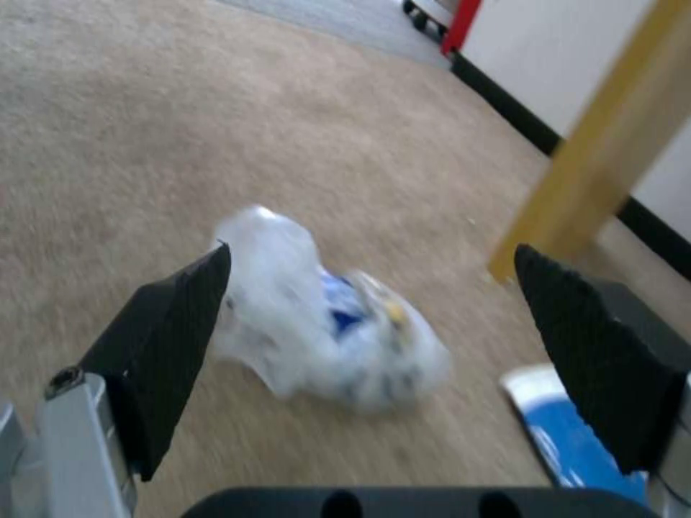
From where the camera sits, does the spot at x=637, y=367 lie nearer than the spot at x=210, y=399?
yes
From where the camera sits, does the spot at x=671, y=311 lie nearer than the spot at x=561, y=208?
no
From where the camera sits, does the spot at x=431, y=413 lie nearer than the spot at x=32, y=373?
no
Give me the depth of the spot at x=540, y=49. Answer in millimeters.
921mm
